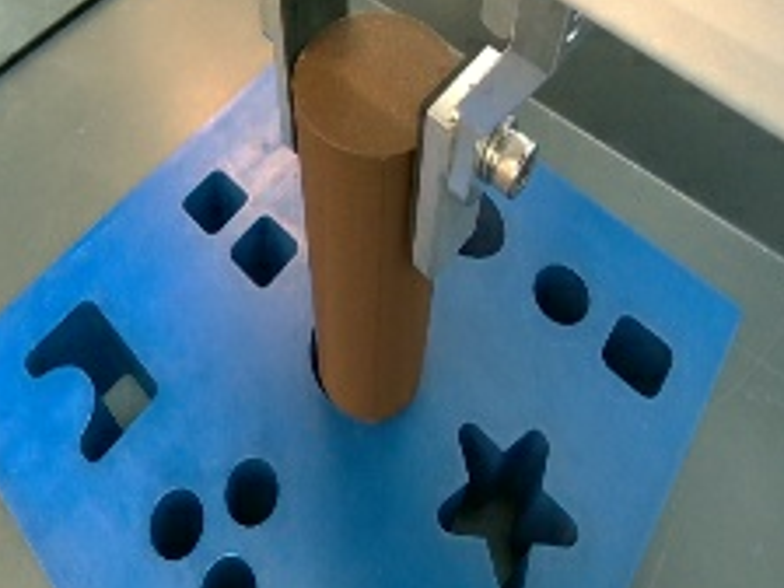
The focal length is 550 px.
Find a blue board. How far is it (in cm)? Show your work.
Pixel: (152, 418)
Edges: (7, 311), (634, 571)
Size in pixels = √((634 - 7)² + (571 - 311)²) = 679 px
Physical size ≈ 24.9 cm
Depth = focal length · physical size / size in pixels = 550 · 24.9 / 679 = 20.2 cm
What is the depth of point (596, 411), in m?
0.203
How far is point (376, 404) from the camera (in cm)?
18.2
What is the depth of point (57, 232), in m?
0.311
